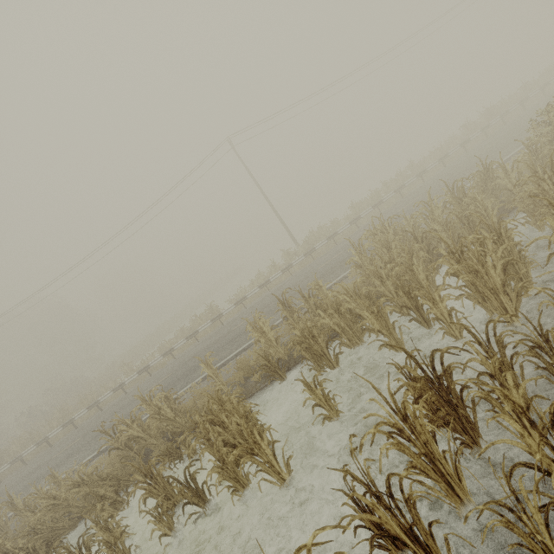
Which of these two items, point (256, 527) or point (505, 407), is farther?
point (256, 527)

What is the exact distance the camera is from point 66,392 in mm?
33500

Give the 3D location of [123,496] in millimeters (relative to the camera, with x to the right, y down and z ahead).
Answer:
(-4481, 6399, 8078)

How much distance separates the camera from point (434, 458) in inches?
123

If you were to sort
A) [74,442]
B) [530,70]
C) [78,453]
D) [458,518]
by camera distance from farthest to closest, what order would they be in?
[530,70]
[74,442]
[78,453]
[458,518]

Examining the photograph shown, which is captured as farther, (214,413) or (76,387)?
(76,387)

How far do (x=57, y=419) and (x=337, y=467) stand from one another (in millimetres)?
25936

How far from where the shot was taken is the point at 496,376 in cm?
299

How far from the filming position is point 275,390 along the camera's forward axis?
26.9 ft

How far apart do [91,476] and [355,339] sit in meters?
8.22

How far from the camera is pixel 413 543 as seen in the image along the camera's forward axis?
103 inches

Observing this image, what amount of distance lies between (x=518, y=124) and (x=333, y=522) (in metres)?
23.4

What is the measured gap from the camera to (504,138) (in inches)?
638

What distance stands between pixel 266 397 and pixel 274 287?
1275 cm

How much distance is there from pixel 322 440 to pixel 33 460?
73.5ft

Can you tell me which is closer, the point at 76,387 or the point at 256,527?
the point at 256,527

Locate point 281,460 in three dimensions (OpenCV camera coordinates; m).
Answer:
(0.10, 3.92, 5.91)

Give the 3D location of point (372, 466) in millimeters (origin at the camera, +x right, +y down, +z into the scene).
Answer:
(1527, 3019, 4422)

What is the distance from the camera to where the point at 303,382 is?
5.44m

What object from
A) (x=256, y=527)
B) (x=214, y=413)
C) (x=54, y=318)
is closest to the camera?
(x=256, y=527)

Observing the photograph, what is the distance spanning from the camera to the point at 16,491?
1347 cm

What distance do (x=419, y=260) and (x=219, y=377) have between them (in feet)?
22.8
